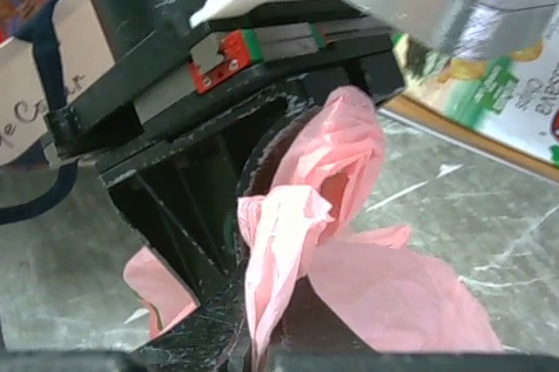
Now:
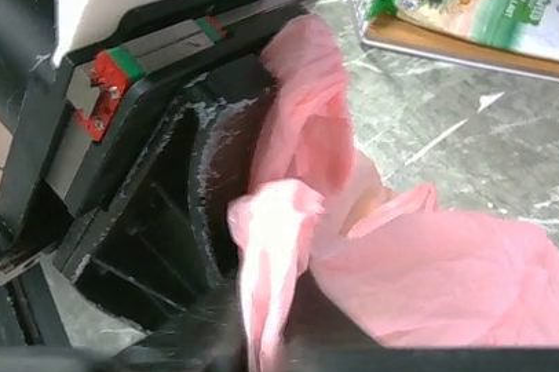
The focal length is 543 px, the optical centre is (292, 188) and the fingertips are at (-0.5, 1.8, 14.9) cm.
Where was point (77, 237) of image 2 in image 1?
[131, 152]
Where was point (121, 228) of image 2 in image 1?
[173, 159]
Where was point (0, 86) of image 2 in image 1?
[121, 8]
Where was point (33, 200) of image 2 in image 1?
[113, 113]
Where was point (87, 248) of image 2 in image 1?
[135, 165]
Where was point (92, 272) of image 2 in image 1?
[128, 184]
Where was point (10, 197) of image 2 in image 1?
[94, 101]
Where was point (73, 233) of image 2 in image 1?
[129, 148]
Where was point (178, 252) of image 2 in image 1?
[207, 193]
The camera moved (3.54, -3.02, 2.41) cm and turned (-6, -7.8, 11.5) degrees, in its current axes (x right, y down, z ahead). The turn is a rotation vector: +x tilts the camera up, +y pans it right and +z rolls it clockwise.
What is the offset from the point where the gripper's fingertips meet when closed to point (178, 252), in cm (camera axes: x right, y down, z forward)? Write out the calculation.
Match in image 1: (207, 193)
Lens distortion: small
Corrected for the turn = (207, 193) rotated by (6, 7.8, -11.5) degrees = (278, 146)
Disparity in y = 146 - 252 = -106 px
Pixels from centre = 146 - 188 = -42 px
Depth = (focal length * move down - pixels from centre * move ahead) / disparity = (543 * (-3.02) - (-42) * 2.41) / (-106) = (-1639.86 - (-101.22)) / (-106) = -1538.64 / (-106) = 14.5 cm
Right of the camera = (x - centre x) * depth / focal length = (178 - 292) * 14.5 / 543 = -3.0 cm
Down from the camera = (y - centre y) * depth / focal length = (252 - 188) * 14.5 / 543 = 1.7 cm
Offset = (right, down, depth) - fingertips = (-3.0, 1.7, 14.5) - (-0.5, 1.8, 14.9) = (-2.5, -0.1, -0.4) cm
Would closing now pinch that exact spot? maybe
